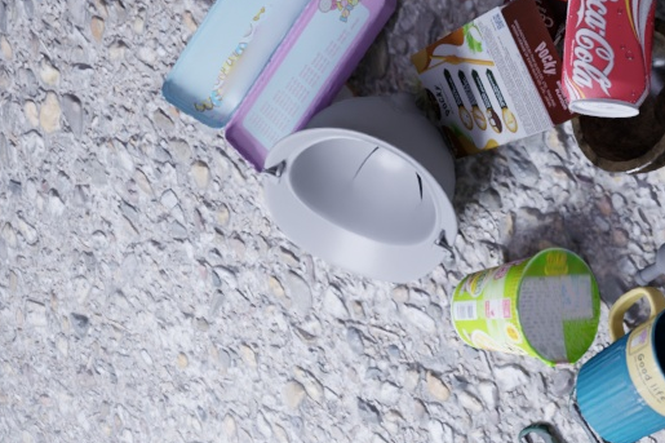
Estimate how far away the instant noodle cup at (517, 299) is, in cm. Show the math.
Edge pixels: (450, 304), (603, 305)
Real size ≈ 13.4 cm
Size in pixels = √((603 − 450)² + (305 − 304)²) = 153 px
Focal length ≈ 1180 px
Distance = focal length × real size / size in pixels = 1180 × 13.4 / 153 = 103.3 cm
